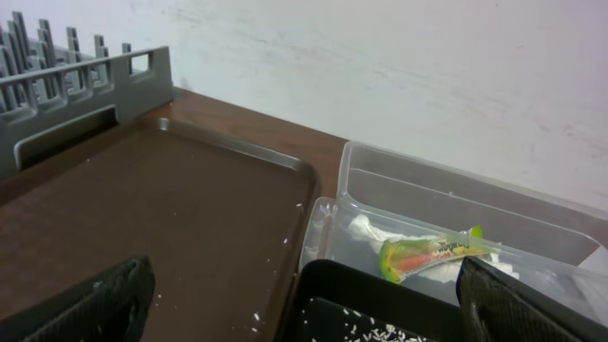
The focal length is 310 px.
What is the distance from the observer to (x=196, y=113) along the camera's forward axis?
22.33 inches

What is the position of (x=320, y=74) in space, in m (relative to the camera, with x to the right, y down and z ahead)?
(0.036, -0.178, 0.576)

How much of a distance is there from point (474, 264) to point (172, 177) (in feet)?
1.21

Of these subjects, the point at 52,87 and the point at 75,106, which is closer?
the point at 52,87

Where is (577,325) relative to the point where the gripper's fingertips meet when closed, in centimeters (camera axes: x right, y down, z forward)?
(5.4, -0.4, -3.5)

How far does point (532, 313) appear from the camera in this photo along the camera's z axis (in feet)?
0.21

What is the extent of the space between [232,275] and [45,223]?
18.2cm

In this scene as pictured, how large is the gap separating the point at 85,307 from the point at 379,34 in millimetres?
557

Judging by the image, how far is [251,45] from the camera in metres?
0.58

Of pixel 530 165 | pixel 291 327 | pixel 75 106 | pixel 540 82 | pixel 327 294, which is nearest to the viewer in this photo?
pixel 291 327

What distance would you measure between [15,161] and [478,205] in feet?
1.71

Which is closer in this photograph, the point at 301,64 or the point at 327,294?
the point at 327,294

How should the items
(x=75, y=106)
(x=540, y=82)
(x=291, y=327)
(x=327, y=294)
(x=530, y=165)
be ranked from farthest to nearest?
(x=530, y=165) → (x=540, y=82) → (x=75, y=106) → (x=327, y=294) → (x=291, y=327)

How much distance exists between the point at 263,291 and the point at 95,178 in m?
0.24

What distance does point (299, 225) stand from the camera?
366mm

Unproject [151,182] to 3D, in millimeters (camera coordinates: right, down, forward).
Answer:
(-179, 16, 368)

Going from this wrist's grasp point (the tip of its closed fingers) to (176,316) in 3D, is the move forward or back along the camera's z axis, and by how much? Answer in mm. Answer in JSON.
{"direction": "forward", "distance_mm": 147}

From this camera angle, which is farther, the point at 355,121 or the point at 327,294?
the point at 355,121

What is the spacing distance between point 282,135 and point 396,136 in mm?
219

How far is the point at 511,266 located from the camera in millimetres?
321

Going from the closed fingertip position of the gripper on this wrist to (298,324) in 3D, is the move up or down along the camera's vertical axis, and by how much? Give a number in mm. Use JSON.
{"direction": "down", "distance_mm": 97}

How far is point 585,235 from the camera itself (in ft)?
1.17

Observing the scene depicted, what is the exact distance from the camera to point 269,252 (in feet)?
1.05

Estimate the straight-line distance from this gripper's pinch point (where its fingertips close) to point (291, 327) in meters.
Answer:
0.19

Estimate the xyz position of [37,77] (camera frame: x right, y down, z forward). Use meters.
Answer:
(-0.285, -0.100, 0.330)

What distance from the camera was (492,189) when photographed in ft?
1.17

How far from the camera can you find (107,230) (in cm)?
29.6
